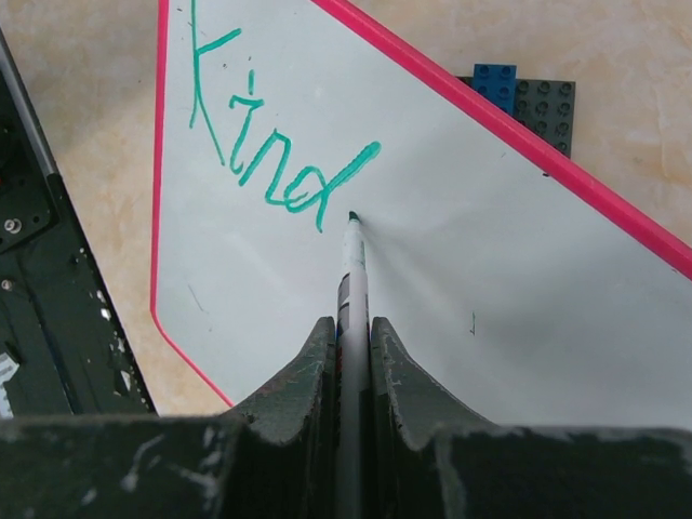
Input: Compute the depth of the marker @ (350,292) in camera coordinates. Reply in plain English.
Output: 149 mm, roughly.
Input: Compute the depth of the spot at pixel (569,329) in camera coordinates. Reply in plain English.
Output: 153 mm, roughly.
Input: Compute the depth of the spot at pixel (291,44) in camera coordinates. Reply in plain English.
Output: 169 mm, roughly.
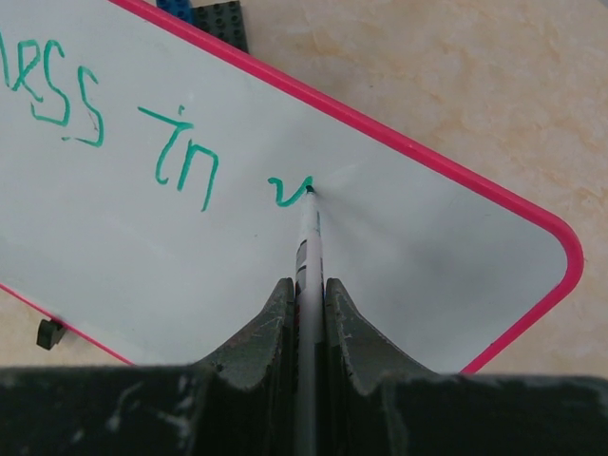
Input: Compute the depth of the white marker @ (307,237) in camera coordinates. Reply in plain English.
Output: 160 mm, roughly.
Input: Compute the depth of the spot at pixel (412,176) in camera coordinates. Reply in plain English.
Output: 164 mm, roughly.
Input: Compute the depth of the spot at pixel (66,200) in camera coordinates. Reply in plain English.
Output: 270 mm, roughly.
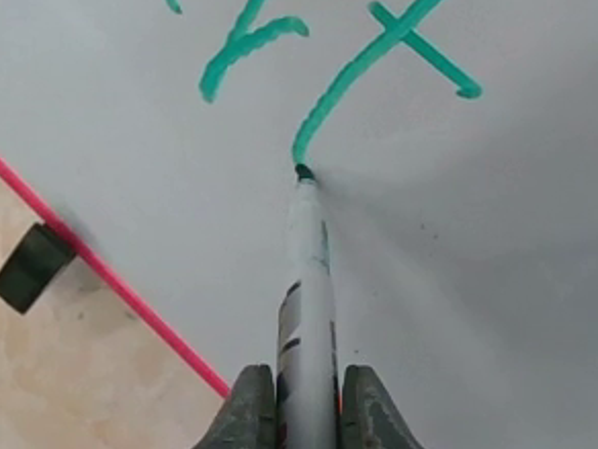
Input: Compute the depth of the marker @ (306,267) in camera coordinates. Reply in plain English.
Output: 167 mm, roughly.
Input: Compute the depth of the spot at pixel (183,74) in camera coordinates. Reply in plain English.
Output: 204 mm, roughly.
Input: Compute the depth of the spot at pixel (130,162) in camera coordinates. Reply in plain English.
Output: 231 mm, roughly.
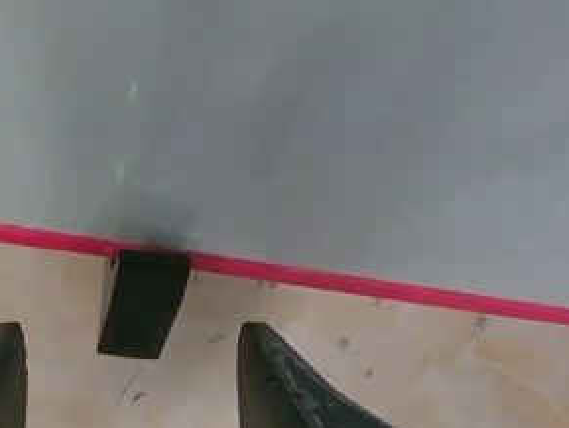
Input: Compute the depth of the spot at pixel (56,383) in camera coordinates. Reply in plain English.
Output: 194 mm, roughly.
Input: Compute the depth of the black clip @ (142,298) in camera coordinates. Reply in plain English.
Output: 185 mm, roughly.
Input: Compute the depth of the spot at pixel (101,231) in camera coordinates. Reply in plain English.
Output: 185 mm, roughly.
